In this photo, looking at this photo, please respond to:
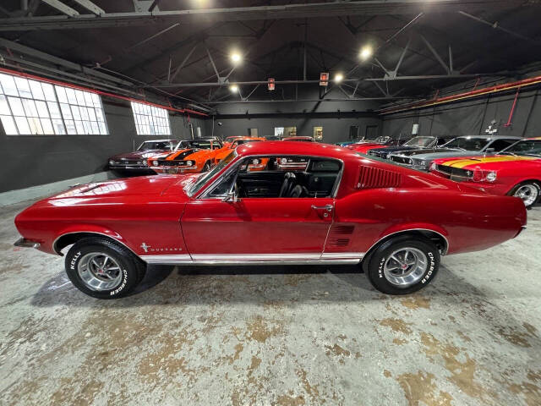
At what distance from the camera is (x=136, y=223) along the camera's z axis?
6.31 feet

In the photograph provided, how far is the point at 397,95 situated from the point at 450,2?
40.2 ft

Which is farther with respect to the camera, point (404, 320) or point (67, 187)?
point (67, 187)

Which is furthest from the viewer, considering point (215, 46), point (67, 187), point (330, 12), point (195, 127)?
point (195, 127)

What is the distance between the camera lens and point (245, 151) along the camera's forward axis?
204 centimetres

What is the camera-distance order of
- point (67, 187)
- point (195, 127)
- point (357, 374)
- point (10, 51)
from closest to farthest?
1. point (357, 374)
2. point (10, 51)
3. point (67, 187)
4. point (195, 127)

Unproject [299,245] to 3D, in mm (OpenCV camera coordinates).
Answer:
(285, 418, 2033)

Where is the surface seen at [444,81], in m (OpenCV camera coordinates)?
(10.30, -7.20, 12.33)

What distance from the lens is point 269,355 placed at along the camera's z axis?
1607mm

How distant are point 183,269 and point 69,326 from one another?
1.08 m

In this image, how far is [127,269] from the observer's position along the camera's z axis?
2074mm

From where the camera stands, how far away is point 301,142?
2.38 metres

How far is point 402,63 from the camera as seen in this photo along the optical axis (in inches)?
435

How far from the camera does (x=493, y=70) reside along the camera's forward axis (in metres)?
9.26

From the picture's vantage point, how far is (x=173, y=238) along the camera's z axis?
199 cm

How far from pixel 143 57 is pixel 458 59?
44.7 ft

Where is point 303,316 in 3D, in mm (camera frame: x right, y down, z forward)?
(314, 1070, 1956)

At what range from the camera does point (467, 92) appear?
10.5 meters

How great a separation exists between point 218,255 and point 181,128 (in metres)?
17.2

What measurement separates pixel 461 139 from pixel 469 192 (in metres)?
6.27

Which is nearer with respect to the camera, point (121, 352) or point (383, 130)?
point (121, 352)

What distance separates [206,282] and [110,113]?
10.4 metres

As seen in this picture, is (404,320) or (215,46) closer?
(404,320)
